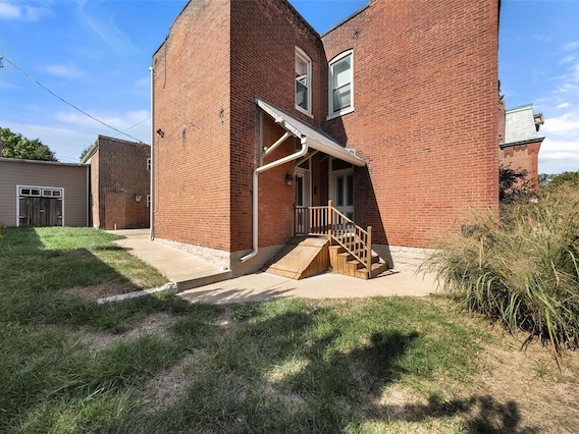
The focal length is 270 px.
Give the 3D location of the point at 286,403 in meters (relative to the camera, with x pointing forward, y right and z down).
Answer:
(2.23, -0.03, 1.55)

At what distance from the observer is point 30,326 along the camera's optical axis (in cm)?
318

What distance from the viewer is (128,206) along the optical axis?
683 inches

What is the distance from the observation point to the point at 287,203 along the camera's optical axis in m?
7.95

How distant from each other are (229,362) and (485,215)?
620 centimetres

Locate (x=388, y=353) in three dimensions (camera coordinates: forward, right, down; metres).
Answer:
(3.01, 1.09, 1.51)

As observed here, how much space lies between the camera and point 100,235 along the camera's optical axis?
435 inches

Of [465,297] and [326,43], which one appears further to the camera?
[326,43]

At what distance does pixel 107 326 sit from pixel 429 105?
854 cm

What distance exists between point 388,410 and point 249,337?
5.51 ft

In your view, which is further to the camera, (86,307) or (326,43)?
(326,43)

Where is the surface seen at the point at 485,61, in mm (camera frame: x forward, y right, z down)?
(6597, 4688, -3722)

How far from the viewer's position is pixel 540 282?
10.8 ft

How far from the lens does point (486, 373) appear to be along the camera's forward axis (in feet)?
9.07

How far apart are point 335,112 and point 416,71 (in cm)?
275

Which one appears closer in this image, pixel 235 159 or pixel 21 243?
pixel 235 159

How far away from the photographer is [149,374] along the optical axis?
8.21ft

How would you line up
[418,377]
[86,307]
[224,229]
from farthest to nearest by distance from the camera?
[224,229] > [86,307] > [418,377]

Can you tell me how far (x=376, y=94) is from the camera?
8.39 m

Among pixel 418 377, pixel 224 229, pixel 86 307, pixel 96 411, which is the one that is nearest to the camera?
pixel 96 411

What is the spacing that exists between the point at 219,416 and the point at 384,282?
4.99 m

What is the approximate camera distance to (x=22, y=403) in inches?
78.4

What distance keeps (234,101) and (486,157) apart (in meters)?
6.18
